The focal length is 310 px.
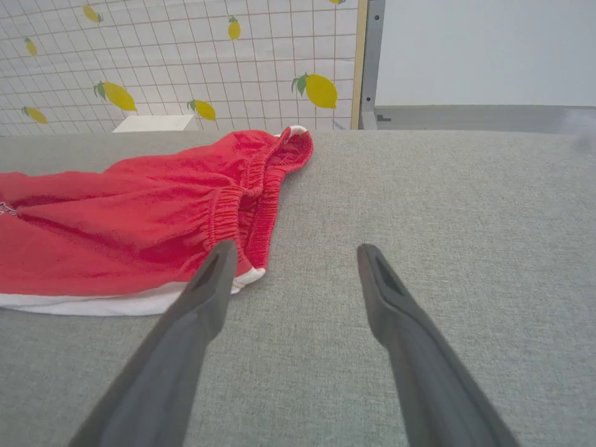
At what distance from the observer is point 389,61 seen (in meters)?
0.91

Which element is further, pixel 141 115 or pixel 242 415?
pixel 141 115

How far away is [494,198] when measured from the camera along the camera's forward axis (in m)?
0.25

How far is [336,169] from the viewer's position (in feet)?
0.97

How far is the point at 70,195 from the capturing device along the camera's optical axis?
22.3 centimetres

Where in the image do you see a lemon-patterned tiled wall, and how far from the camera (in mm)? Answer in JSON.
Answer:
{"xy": [168, 55], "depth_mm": 779}

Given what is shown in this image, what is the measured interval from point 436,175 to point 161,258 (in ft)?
0.79

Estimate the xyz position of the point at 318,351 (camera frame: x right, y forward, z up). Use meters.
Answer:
(0.012, 0.171, -0.071)

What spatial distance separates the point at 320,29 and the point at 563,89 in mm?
763

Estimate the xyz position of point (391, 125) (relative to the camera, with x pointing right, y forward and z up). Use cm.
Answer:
(31.6, 104.5, 33.0)

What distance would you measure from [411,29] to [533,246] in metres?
0.85

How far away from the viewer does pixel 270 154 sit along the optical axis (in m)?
0.27

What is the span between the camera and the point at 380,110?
1019mm

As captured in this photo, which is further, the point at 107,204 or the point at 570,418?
the point at 107,204

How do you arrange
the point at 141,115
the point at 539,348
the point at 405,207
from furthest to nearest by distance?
the point at 141,115, the point at 405,207, the point at 539,348

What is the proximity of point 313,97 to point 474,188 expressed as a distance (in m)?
0.64

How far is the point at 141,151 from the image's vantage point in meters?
0.34

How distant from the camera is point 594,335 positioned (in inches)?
6.78

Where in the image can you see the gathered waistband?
(255, 198)
